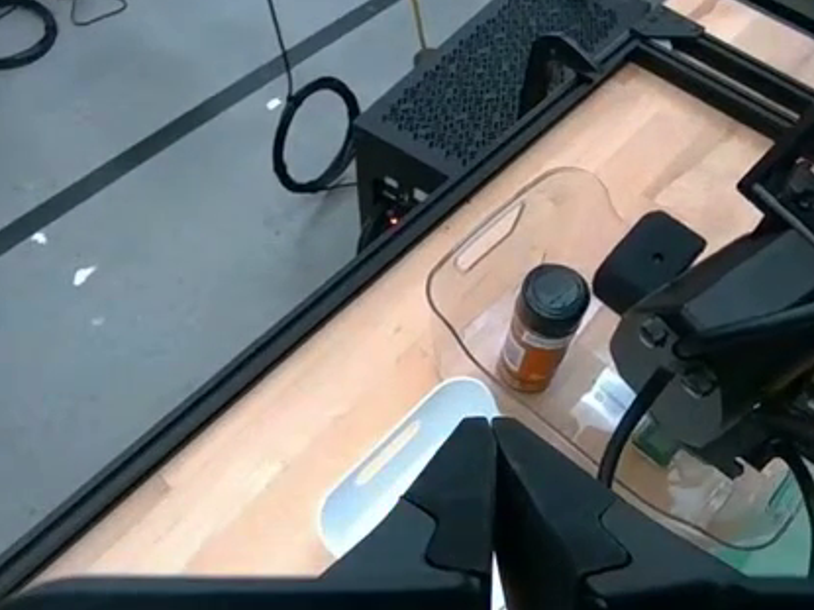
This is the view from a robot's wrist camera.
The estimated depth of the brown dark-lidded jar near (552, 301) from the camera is 0.406 m.
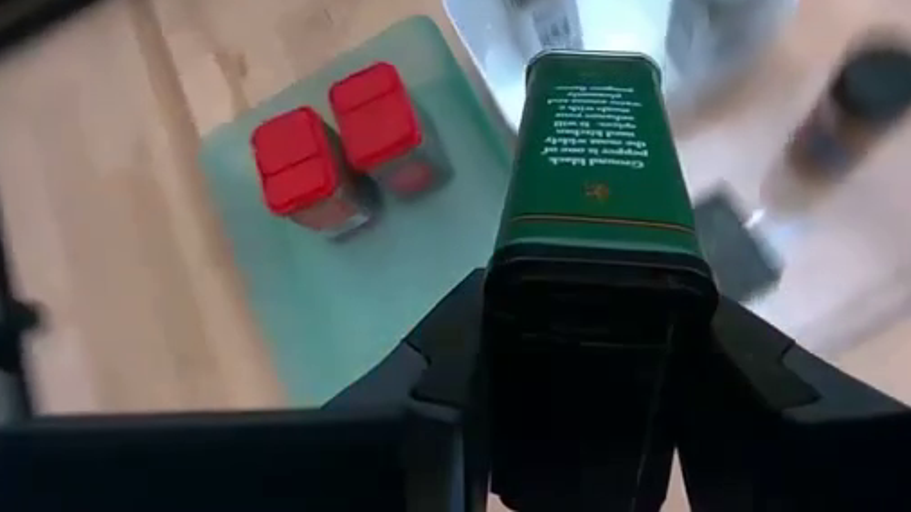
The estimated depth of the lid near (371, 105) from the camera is 0.368 m.
